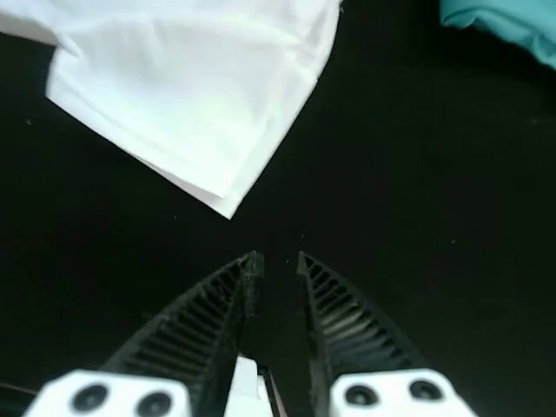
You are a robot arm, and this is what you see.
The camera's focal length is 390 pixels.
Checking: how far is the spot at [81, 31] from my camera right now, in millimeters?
Approx. 228 mm
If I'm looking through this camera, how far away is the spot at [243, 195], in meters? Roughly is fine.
Approx. 0.25 m
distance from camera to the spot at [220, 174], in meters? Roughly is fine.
Approx. 0.25 m
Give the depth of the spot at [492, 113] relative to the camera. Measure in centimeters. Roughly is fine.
Approx. 26 cm
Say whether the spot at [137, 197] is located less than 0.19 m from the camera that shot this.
No
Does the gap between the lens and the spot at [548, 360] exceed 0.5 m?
No
